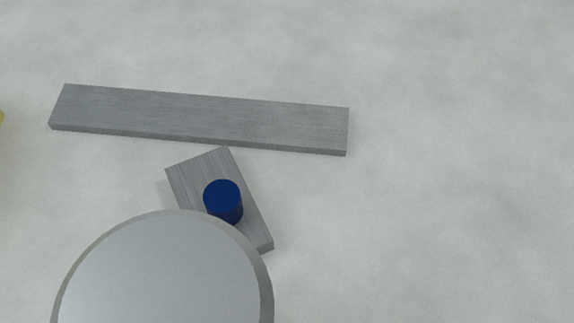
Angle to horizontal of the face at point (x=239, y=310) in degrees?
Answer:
0
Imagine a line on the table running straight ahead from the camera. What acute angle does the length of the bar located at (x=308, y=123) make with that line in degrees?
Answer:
83
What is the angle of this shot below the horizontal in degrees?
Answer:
60
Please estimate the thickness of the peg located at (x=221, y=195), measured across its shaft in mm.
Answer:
20
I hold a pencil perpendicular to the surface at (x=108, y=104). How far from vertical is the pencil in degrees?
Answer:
0
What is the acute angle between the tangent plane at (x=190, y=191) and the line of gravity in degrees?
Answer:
90
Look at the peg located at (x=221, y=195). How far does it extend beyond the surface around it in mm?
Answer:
20
